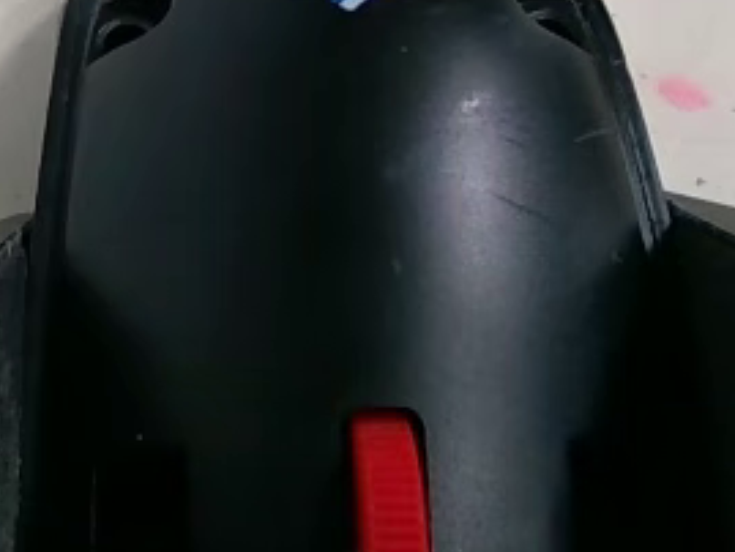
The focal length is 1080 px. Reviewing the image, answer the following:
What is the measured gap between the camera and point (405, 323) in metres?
0.09

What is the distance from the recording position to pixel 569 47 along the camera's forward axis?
0.11 meters

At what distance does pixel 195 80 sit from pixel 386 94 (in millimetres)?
18

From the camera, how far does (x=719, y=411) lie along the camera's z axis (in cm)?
8.8

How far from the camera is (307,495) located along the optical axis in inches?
3.15

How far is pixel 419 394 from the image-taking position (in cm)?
8.4

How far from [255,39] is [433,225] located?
25 mm

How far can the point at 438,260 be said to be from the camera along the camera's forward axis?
89 millimetres

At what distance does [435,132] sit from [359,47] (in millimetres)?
11

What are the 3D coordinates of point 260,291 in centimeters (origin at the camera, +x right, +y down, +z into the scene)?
(-0.8, 0.1, 8.6)

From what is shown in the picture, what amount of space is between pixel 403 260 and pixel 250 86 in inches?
0.85

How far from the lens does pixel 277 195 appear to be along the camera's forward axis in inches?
3.54

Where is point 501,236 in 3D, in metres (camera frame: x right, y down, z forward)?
(0.011, -0.004, 0.092)

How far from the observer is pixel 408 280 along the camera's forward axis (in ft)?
0.29

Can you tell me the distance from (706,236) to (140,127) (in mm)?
49

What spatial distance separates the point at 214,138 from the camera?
3.67 inches

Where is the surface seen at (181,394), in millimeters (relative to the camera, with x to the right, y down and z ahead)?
(-14, 9, 83)

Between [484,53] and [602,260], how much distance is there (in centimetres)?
2.2
